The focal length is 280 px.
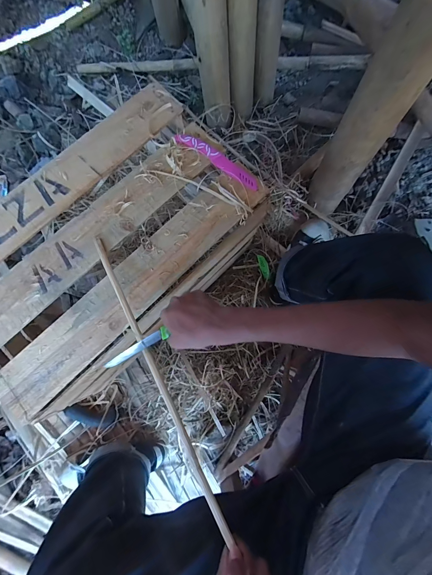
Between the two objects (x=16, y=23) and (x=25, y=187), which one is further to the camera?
(x=16, y=23)

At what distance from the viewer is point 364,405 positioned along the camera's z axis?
16.04 inches

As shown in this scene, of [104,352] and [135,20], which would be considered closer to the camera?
[104,352]

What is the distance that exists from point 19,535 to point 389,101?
127.9cm

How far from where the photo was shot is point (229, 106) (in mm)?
879

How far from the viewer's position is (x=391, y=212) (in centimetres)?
86.8

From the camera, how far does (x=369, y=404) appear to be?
0.403 m

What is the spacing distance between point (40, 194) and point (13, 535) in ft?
2.849

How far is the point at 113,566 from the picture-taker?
1.006ft

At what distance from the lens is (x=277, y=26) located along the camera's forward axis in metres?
0.745

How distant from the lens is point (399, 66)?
1.394ft

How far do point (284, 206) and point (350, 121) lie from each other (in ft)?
0.920

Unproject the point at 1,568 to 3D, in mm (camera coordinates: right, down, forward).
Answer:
(-530, 694, 685)

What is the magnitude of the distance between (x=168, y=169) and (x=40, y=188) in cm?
24.2

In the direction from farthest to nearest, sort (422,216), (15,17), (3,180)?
(15,17)
(3,180)
(422,216)

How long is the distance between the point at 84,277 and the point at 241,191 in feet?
1.786

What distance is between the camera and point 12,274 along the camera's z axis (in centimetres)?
48.8

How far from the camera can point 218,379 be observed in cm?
73.4

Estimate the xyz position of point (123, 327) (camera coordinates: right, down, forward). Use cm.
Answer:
(-16.2, 7.0, 48.3)

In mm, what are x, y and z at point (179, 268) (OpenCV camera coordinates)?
(-66, -35, 503)

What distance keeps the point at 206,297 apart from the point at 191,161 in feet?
0.924

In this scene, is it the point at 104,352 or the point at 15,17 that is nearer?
the point at 104,352

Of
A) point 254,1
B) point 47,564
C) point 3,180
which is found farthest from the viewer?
point 3,180
